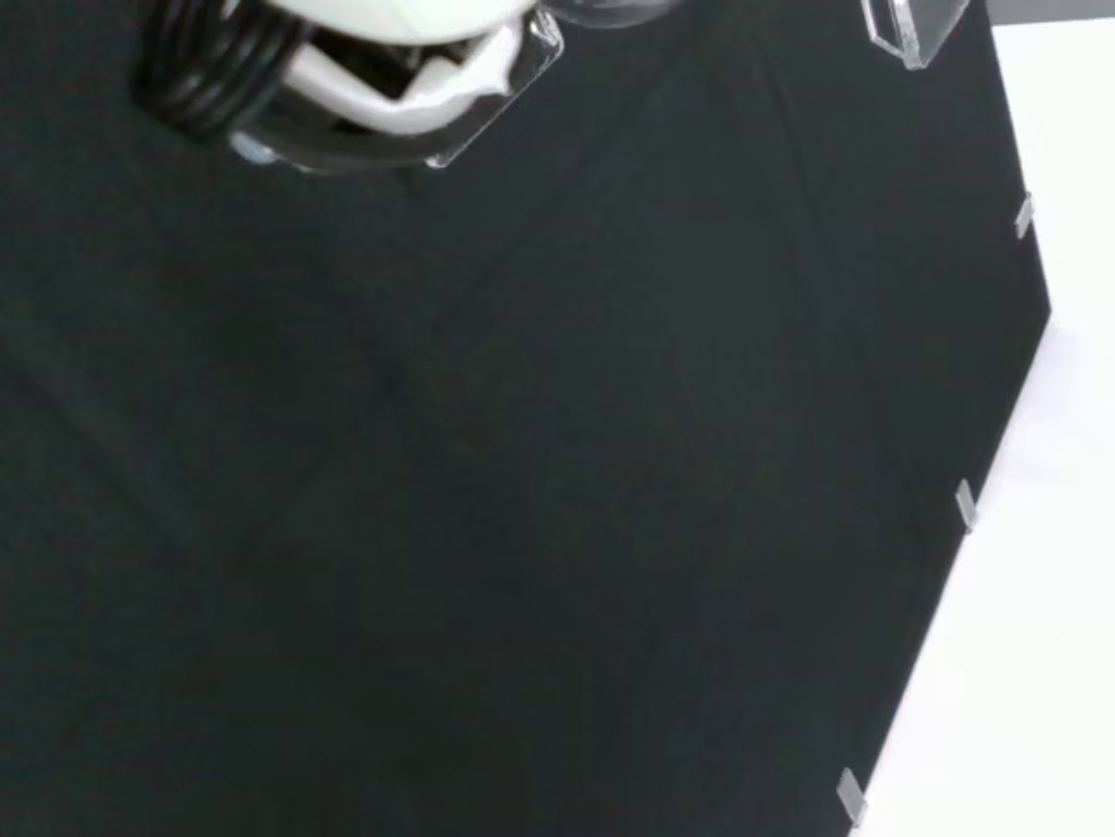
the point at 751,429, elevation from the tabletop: 0.0 centimeters.
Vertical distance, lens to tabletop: 30.1 centimeters.
